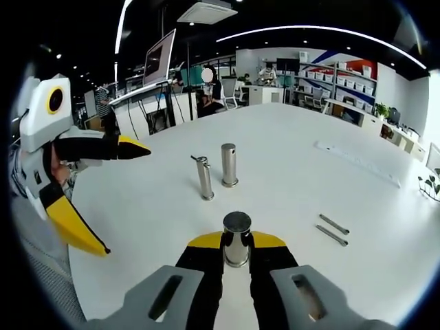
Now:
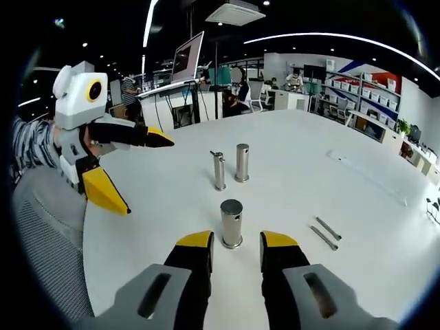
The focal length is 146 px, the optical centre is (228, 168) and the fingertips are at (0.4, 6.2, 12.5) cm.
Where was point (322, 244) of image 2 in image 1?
[330, 241]
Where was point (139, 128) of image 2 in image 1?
[109, 138]
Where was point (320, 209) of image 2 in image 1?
[320, 205]
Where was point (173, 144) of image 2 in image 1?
[149, 152]
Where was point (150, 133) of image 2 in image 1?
[122, 143]
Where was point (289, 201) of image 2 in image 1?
[287, 201]
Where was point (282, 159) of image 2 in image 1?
[270, 155]
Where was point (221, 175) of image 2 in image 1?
[207, 183]
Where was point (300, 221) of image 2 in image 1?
[303, 222]
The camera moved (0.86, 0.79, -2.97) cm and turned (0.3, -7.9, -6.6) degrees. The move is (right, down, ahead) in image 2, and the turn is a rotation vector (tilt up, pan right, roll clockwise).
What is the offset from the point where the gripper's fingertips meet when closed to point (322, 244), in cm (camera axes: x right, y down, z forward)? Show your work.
Same point in image 1: (330, 241)
Lens distortion: too large to triangulate
Estimated depth ≈ 14.0 cm
Right of the camera ≈ 12.0 cm
Down from the camera ≈ 9.7 cm
From the fingertips = (right, down, depth) − fingertips = (12.0, 9.7, 14.0) − (0.4, 6.2, 12.5) = (11.6, 3.5, 1.5) cm
Is that point where the fingertips would close? no
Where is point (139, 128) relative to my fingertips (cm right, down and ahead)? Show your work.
Same point in image 1: (109, 138)
Lens distortion: too large to triangulate
Estimated depth ≈ 17.5 cm
Right of the camera ≈ -12.8 cm
Down from the camera ≈ -5.8 cm
From the fingertips = (right, down, depth) − fingertips = (-12.8, -5.8, 17.5) − (0.4, 6.2, 12.5) = (-13.2, -12.0, 5.0) cm
Is that point where the fingertips would close? no
